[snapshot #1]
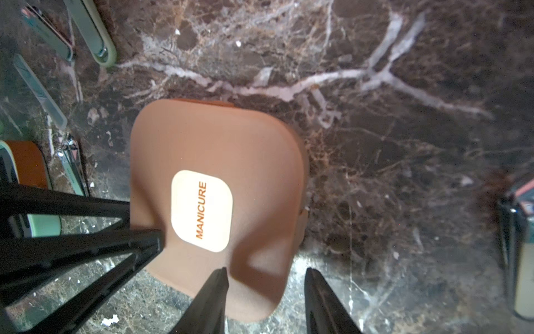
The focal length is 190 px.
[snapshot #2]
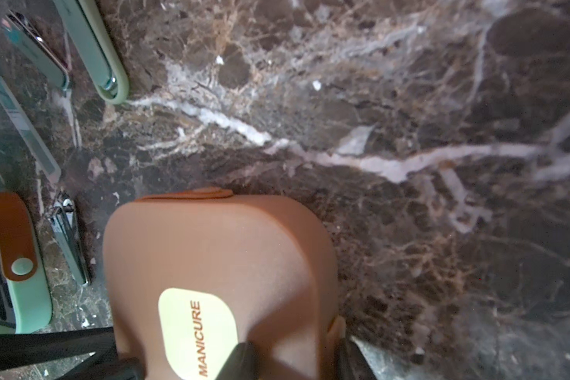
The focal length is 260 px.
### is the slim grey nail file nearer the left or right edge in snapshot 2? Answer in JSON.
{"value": "left"}

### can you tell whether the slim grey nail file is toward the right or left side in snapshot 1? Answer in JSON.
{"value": "left"}

